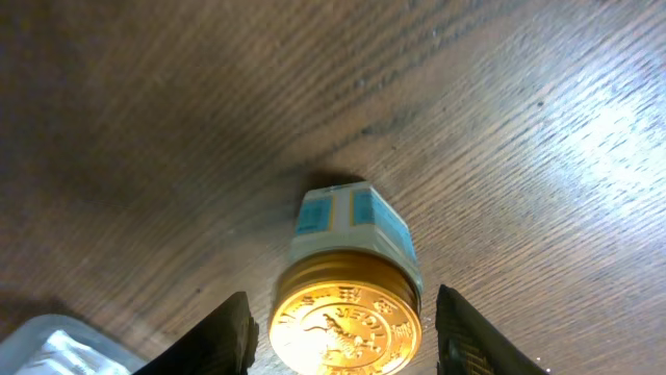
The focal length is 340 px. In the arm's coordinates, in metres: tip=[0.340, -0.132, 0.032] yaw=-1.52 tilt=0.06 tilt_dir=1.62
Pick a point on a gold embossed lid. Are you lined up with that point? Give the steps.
Gold embossed lid: pixel (346, 326)
Where the gripper would land: (329, 310)
Gap right in the image ≈ 0.005 m
Gap up in the image ≈ 0.000 m
Image right, in the arm's axes = (cos(yaw), sin(yaw)) = (cos(-1.52), sin(-1.52)) = (0.051, -0.999)
Image up, in the arm's axes = (-sin(yaw), cos(yaw)) = (0.999, 0.051)
Move = gap right * image right + gap up * image up = 0.005 * (0.051, -0.999) + 0.000 * (0.999, 0.051) = (0.000, -0.005) m
New position = tip + move = (0.340, -0.132) + (0.000, -0.005) = (0.340, -0.137) m
Distance to move = sqrt(0.000^2 + (-0.005)^2) = 0.005 m
Lined up (within 0.02 m)? 0.005 < 0.02, so yes
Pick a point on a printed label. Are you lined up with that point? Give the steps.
Printed label: pixel (315, 208)
Where the gripper would land: (329, 310)
Gap right in the image ≈ -0.006 m
Gap up in the image ≈ 0.016 m
Image right, in the arm's axes = (cos(yaw), sin(yaw)) = (cos(-1.52), sin(-1.52)) = (0.051, -0.999)
Image up, in the arm's axes = (-sin(yaw), cos(yaw)) = (0.999, 0.051)
Move = gap right * image right + gap up * image up = -0.006 * (0.051, -0.999) + 0.016 * (0.999, 0.051) = (0.016, 0.007) m
New position = tip + move = (0.340, -0.132) + (0.016, 0.007) = (0.356, -0.125) m
Distance to move = sqrt(0.016^2 + 0.007^2) = 0.017 m
Lined up (within 0.02 m)? 0.017 < 0.02, so yes
